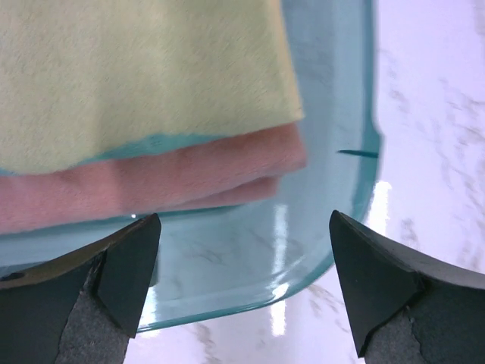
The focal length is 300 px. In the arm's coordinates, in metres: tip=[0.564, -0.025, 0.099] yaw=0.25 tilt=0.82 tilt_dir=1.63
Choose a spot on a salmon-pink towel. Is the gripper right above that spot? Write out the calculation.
Salmon-pink towel: at (236, 170)
Spot straight below the gripper: (223, 200)
Offset right in the picture ≈ -0.001 m
Offset up in the picture ≈ 0.024 m
Picture right, in the arm's axes = (cos(yaw), sin(yaw)) = (cos(0.25), sin(0.25)) = (0.969, 0.247)
Picture up, in the arm's axes = (-sin(yaw), cos(yaw)) = (-0.247, 0.969)
Move = offset right · picture right + offset up · picture up = -0.001 · (0.969, 0.247) + 0.024 · (-0.247, 0.969) = (-0.007, 0.023) m
Target = tip + move = (0.564, -0.025) + (-0.007, 0.023) = (0.557, -0.002) m
Length of the move = √((-0.007)² + 0.023²) = 0.024 m
Lined up (within 0.02 m)? 0.024 ≥ 0.02, so no
